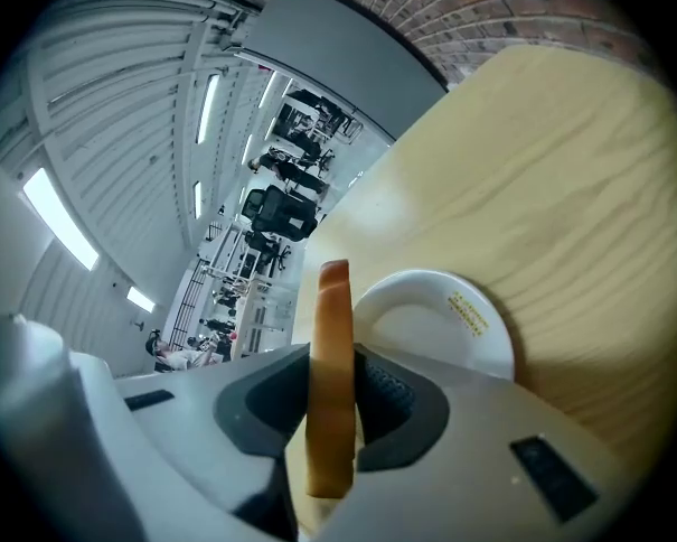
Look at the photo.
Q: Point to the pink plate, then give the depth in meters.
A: I can't tell, because I don't see any pink plate.
